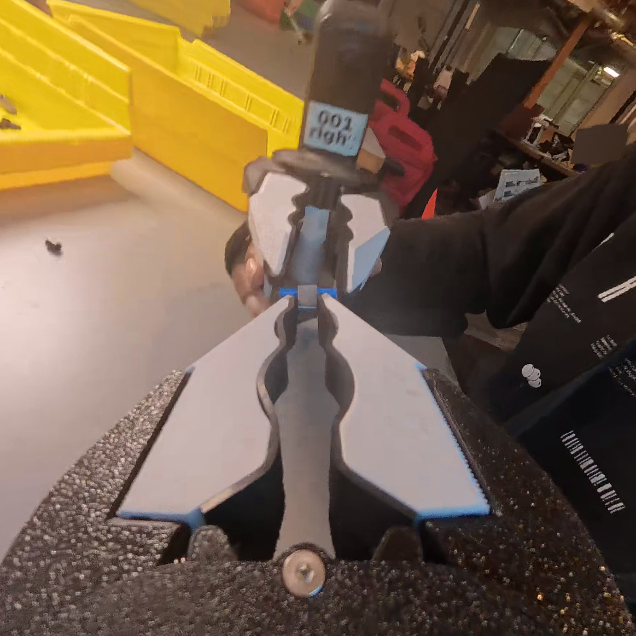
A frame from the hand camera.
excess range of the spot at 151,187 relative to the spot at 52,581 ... 36.5 cm
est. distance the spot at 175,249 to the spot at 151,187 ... 11.6 cm
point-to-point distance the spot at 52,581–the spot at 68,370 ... 20.2 cm
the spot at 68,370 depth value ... 22.0 cm
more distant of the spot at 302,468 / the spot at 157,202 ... the spot at 157,202
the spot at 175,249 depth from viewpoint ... 35.0 cm
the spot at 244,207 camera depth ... 45.2 cm
